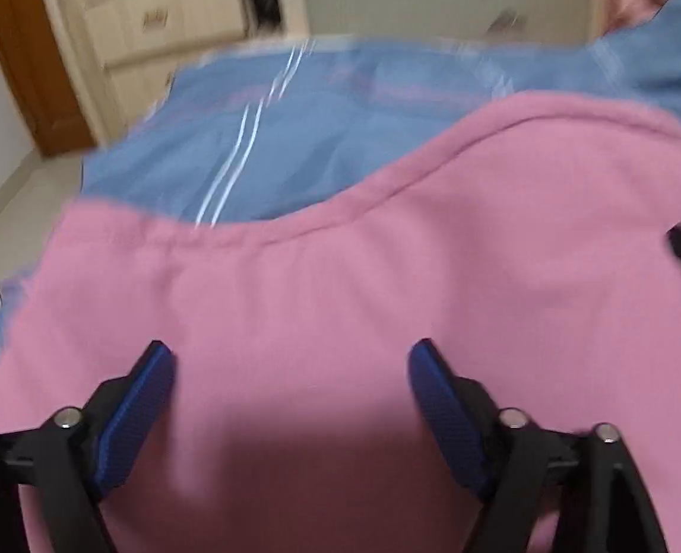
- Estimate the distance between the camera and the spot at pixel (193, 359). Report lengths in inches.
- 4.7in, roughly.
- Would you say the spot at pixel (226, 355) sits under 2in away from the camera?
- no
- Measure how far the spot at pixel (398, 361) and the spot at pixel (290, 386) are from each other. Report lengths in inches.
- Straight line: 1.4in.
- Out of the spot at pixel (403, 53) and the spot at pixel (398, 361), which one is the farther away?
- I think the spot at pixel (403, 53).
